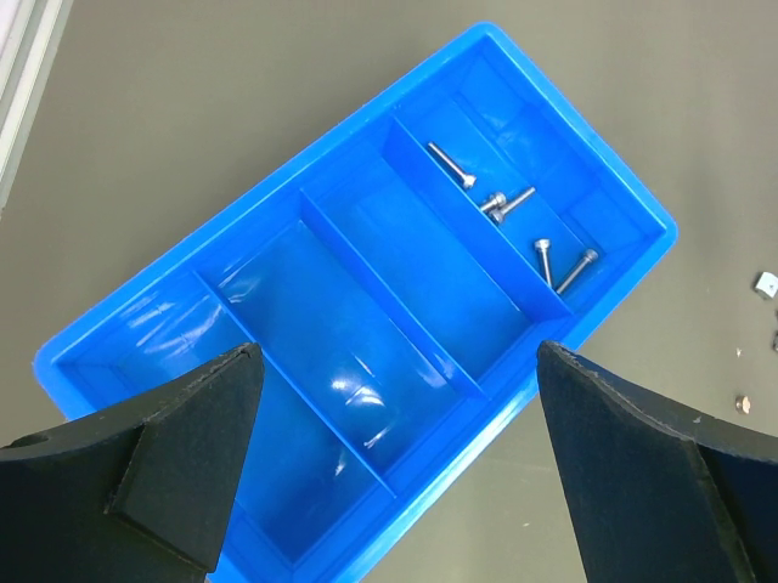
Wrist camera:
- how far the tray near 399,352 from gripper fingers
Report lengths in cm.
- 20.4 centimetres
